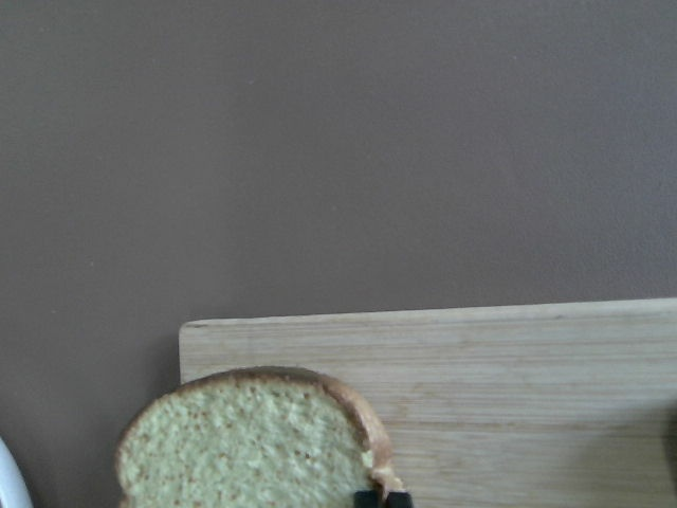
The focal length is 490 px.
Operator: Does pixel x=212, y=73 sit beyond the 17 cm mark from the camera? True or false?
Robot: true
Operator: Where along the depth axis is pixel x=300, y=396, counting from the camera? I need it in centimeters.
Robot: 15.8 cm
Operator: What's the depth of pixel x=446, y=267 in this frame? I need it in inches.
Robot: 7.5 in
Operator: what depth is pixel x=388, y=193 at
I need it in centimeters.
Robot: 20.0 cm
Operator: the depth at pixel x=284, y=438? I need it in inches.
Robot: 6.2 in
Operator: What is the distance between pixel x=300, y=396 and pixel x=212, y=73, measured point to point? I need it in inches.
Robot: 6.1 in
